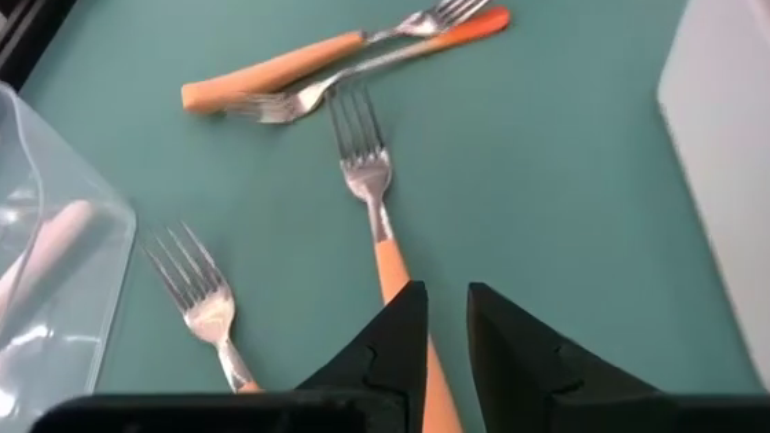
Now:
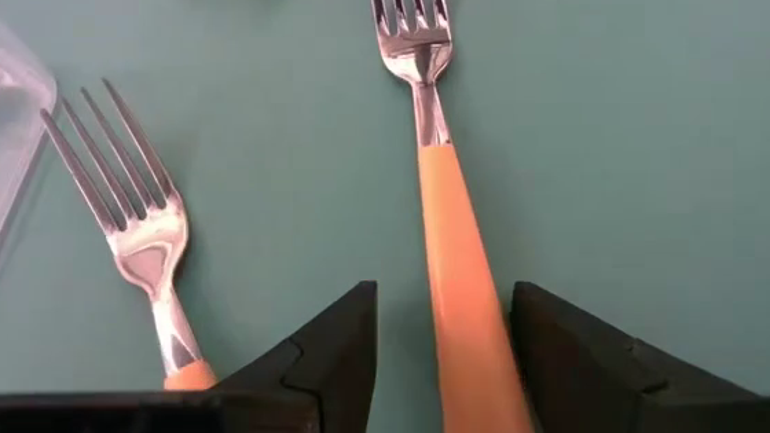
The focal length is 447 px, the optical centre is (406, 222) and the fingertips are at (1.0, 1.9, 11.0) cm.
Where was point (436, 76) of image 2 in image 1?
[382, 193]
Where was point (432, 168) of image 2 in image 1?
[384, 258]
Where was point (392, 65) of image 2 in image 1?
[353, 188]
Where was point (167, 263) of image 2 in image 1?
[224, 326]
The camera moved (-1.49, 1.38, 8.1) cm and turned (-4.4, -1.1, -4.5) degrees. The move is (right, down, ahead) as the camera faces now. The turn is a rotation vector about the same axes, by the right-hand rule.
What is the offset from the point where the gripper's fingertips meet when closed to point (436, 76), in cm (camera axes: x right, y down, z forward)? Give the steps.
Same point in image 1: (382, 193)
Lens distortion: small
With the camera's turn undone = (382, 193) rotated by (4.4, 1.1, 4.5) degrees = (394, 157)
Disparity in y = 157 - 76 = 81 px
Pixels from centre = 157 - 222 = -65 px
Depth = (focal length × move down - pixels from centre × move ahead) / disparity = (447 × 1.38 - (-65) × 8.1) / 81 = (616.86 - (-526.5)) / 81 = 1143.36 / 81 = 14.1 cm
Right of the camera = (x - centre x) × depth / focal length = (436 - 406) × 14.1 / 447 = 0.9 cm
Down from the camera = (y - centre y) × depth / focal length = (76 - 222) × 14.1 / 447 = -4.6 cm
From the fingertips = (right, down, depth) - fingertips = (0.9, -4.6, 14.1) - (1.0, 1.9, 11.0) = (-0.1, -6.5, 3.1) cm
Between the fingers? no
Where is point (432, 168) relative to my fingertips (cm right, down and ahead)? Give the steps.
Same point in image 1: (384, 258)
Lens distortion: small
With the camera's turn undone = (384, 258) rotated by (4.4, 1.1, 4.5) degrees = (391, 222)
Disparity in y = 222 - 168 = 54 px
Pixels from centre = 222 - 222 = 0 px
Depth = (focal length × move down - pixels from centre × move ahead) / disparity = (447 × 1.38 - 0 × 8.1) / 54 = (616.86 - 0) / 54 = 616.86 / 54 = 11.4 cm
Right of the camera = (x - centre x) × depth / focal length = (432 - 406) × 11.4 / 447 = 0.7 cm
Down from the camera = (y - centre y) × depth / focal length = (168 - 222) × 11.4 / 447 = -1.4 cm
From the fingertips = (right, down, depth) - fingertips = (0.7, -1.4, 11.4) - (1.0, 1.9, 11.0) = (-0.3, -3.3, 0.4) cm
Between the fingers? no
